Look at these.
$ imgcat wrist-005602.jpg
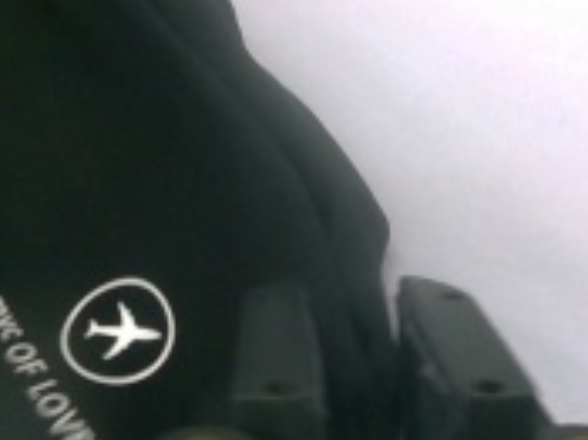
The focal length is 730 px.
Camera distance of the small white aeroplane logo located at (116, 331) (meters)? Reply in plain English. In this image, the depth of the small white aeroplane logo located at (116, 331) is roughly 0.132 m.
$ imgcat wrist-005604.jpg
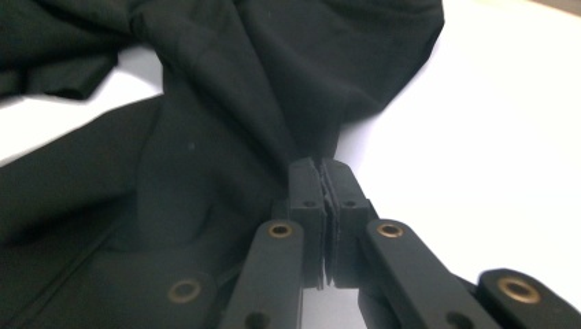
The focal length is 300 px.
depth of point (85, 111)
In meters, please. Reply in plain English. In this image, the depth of point (85, 111) is roughly 0.173 m.
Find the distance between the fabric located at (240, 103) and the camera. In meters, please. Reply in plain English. The z-distance from the camera to the fabric located at (240, 103) is 0.143 m.
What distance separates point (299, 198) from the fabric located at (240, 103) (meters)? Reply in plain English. Straight-line distance, point (299, 198) to the fabric located at (240, 103): 0.078 m.
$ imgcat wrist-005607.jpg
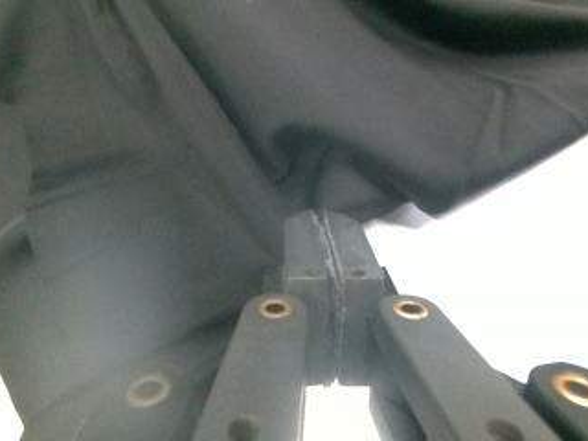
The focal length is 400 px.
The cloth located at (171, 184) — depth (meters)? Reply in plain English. As far as I can tell, the cloth located at (171, 184) is 0.144 m from the camera.
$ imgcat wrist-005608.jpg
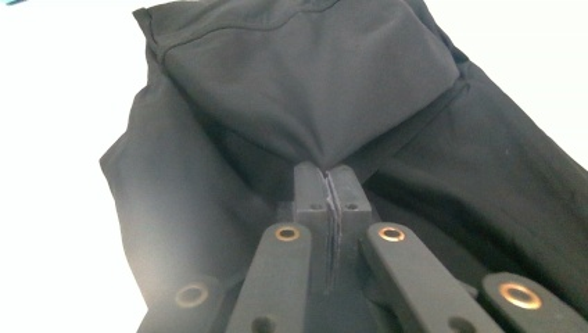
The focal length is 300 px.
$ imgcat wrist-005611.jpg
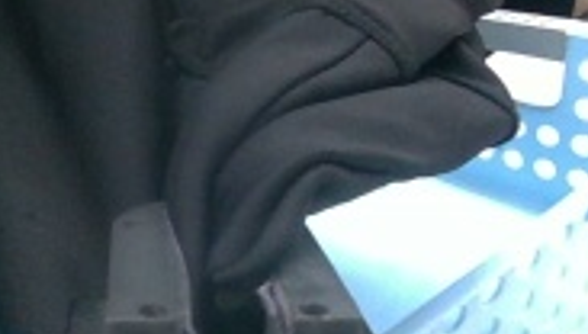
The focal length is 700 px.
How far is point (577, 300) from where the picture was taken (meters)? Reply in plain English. Point (577, 300) sits 0.236 m from the camera.
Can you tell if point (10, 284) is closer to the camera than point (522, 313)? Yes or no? yes
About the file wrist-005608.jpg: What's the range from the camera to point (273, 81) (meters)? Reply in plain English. Looking through the camera, point (273, 81) is about 0.167 m away.
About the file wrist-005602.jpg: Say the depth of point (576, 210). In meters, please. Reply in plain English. The estimated depth of point (576, 210) from the camera is 0.185 m.
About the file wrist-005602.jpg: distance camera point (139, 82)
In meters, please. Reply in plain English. Looking through the camera, point (139, 82) is about 0.157 m away.
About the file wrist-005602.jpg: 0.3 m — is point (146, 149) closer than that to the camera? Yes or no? yes
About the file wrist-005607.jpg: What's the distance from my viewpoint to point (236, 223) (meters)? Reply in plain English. The scene depth at point (236, 223) is 0.135 m.
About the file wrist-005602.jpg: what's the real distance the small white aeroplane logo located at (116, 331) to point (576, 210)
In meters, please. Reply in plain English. The 3D distance between the small white aeroplane logo located at (116, 331) and point (576, 210) comes to 0.118 m.
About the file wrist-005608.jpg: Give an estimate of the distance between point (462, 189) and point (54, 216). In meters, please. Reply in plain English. Going straight from point (462, 189) to point (54, 216) covers 0.209 m.
